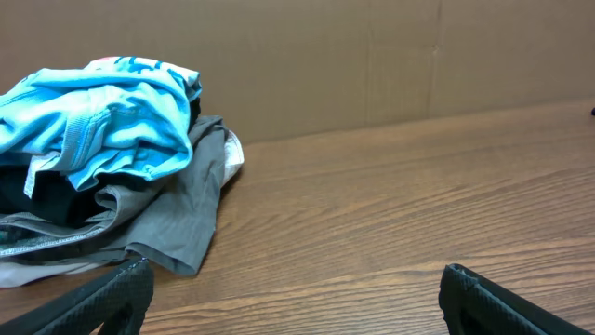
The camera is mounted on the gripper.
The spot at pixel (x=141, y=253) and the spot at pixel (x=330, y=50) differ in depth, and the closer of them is the spot at pixel (x=141, y=253).
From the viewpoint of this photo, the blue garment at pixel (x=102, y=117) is 0.261 metres away.
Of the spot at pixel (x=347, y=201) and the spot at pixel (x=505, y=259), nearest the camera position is the spot at pixel (x=505, y=259).
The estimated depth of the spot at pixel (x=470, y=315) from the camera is 0.080 metres.
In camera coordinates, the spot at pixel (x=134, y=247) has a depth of 0.293 metres.
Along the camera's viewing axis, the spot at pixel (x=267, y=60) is 0.552 metres out.
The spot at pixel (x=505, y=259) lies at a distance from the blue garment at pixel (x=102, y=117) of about 0.410 metres.
